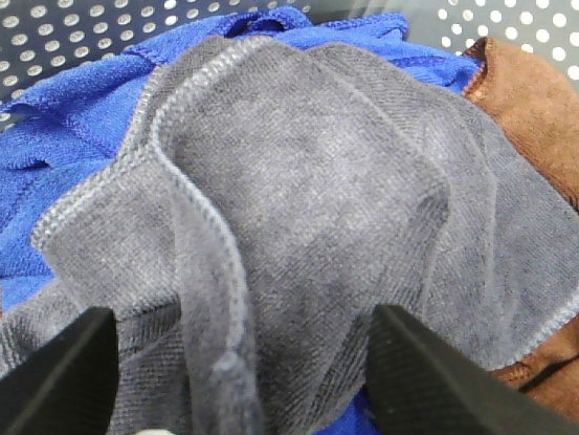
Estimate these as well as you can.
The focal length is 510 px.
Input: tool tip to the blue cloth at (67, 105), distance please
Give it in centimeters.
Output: 14.1
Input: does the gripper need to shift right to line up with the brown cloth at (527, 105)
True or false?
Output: True.
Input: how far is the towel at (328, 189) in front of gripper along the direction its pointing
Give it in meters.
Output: 0.038
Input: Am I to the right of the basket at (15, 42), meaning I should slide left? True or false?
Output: True.
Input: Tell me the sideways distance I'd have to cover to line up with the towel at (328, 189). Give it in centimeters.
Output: right: 2.5
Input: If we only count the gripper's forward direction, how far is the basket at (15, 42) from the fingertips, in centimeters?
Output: 10.1
